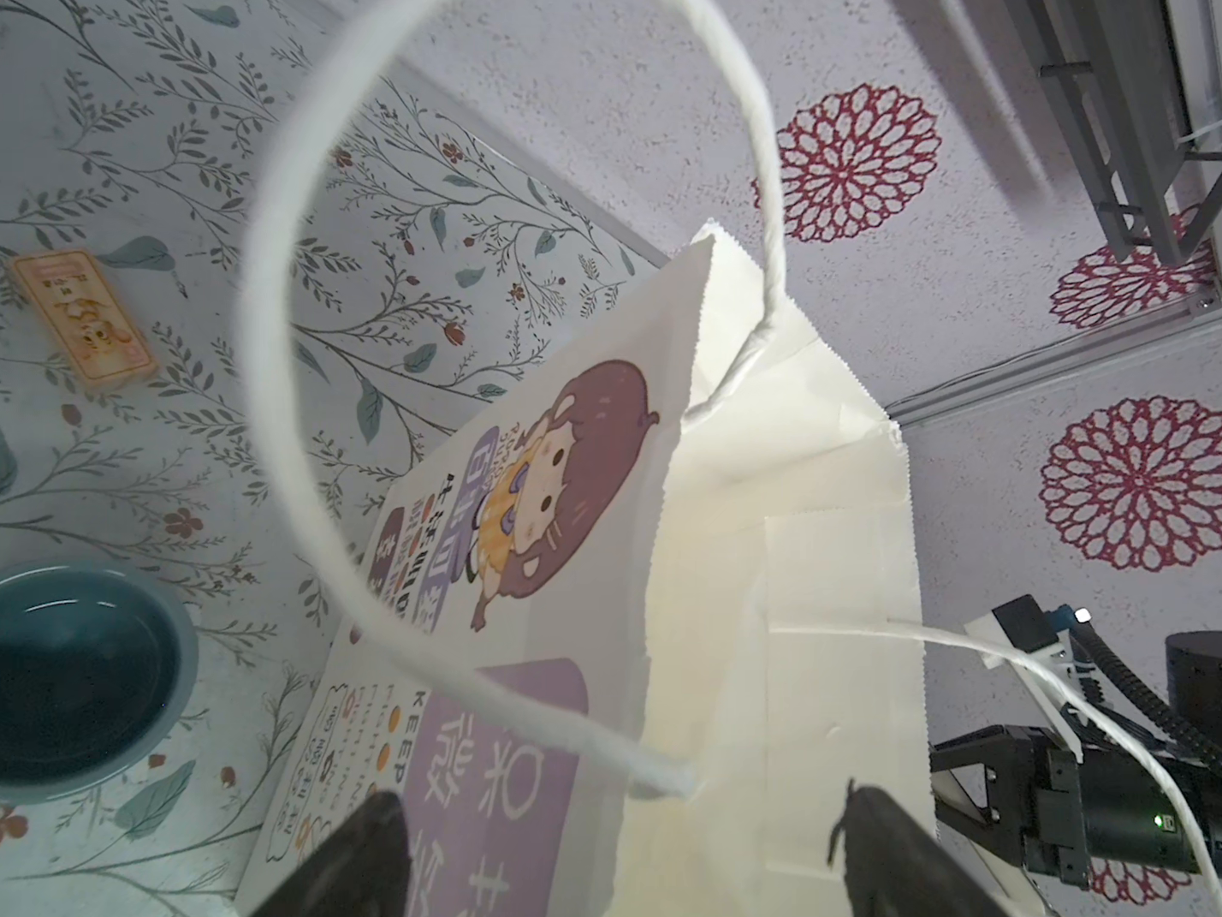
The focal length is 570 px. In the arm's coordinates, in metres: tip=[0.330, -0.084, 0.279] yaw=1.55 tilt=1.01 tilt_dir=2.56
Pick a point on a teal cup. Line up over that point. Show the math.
Teal cup: at (38, 679)
Going straight down, the gripper lands at: (584, 815)
Gap right in the image ≈ -0.093 m
Gap up in the image ≈ 0.029 m
Image right, in the arm's axes = (cos(yaw), sin(yaw)) = (cos(1.55), sin(1.55)) = (0.021, 1.000)
Image up, in the arm's axes = (-sin(yaw), cos(yaw)) = (-1.000, 0.021)
Move = gap right * image right + gap up * image up = -0.093 * (0.021, 1.000) + 0.029 * (-1.000, 0.021) = (-0.031, -0.092) m
Target = tip + move = (0.330, -0.084) + (-0.031, -0.092) = (0.299, -0.176) m
Length of the move = sqrt((-0.031)^2 + (-0.092)^2) = 0.097 m
Lined up already (within 0.02 m)? 0.097 >= 0.02, so no
